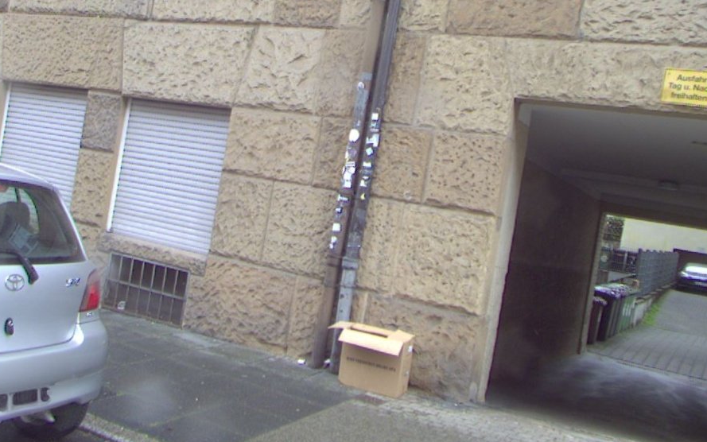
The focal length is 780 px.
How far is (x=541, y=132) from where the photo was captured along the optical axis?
8.23 meters

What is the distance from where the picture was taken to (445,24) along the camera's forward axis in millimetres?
6618

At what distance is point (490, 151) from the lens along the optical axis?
6.40 meters

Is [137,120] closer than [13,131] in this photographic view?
Yes

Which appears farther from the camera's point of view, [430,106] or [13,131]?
[13,131]

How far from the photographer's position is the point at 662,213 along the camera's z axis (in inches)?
576

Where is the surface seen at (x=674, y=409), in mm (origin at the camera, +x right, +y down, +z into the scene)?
(3990, 2273, 10421)

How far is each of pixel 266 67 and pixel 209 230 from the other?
5.35 feet

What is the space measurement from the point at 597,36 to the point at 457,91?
1113mm

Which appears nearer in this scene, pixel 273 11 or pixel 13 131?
pixel 273 11

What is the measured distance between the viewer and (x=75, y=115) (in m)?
8.44

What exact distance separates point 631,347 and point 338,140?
12.1m

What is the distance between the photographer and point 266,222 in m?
7.22

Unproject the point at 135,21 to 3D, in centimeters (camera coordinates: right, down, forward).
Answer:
(-230, -202, 801)

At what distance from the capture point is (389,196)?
6696 mm

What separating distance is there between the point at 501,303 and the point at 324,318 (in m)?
1.50

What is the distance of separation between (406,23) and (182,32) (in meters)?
2.39

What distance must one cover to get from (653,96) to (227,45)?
3.78 meters

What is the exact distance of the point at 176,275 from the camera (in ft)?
26.0

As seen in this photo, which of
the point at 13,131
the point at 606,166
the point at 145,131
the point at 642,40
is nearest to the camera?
the point at 642,40

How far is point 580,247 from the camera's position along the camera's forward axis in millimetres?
13509

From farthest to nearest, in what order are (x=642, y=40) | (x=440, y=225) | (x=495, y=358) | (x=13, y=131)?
(x=13, y=131) → (x=495, y=358) → (x=440, y=225) → (x=642, y=40)

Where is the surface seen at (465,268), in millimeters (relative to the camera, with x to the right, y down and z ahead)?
(879, 361, 6404)
